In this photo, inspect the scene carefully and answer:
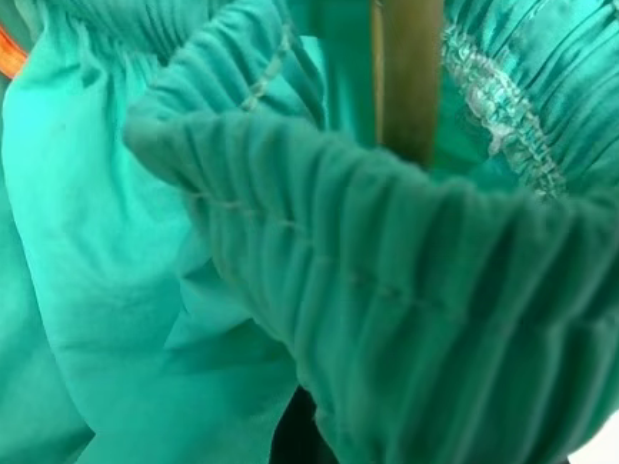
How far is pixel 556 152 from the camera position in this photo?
0.274ft

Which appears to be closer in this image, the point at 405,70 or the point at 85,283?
the point at 405,70

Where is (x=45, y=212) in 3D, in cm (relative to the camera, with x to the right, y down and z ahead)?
(-4.7, -0.4, 10.1)

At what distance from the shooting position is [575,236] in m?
0.047

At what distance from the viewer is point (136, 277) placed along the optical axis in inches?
3.95

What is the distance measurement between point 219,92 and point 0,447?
90mm

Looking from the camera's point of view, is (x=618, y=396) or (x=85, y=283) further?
(x=85, y=283)

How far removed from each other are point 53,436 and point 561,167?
106 mm

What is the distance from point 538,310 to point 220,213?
0.111 feet

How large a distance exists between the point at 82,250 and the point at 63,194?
0.034 ft

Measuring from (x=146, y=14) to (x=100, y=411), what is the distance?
70 mm

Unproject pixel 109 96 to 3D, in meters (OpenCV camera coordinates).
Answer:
(-0.035, -0.024, 0.102)

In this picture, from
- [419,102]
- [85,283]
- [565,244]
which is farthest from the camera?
[85,283]

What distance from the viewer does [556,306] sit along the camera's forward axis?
0.050 metres

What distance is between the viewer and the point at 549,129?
8.4 cm

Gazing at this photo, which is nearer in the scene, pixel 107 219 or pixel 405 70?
pixel 405 70

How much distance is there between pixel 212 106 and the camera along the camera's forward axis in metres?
0.064

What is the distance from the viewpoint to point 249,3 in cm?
6.7

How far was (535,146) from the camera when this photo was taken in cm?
8.7

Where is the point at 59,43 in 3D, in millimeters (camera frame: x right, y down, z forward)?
(-46, -35, 105)

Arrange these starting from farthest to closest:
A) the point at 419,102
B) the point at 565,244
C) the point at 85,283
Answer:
the point at 85,283, the point at 419,102, the point at 565,244

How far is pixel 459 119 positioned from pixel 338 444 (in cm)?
6.0

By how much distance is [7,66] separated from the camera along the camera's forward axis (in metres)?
0.109
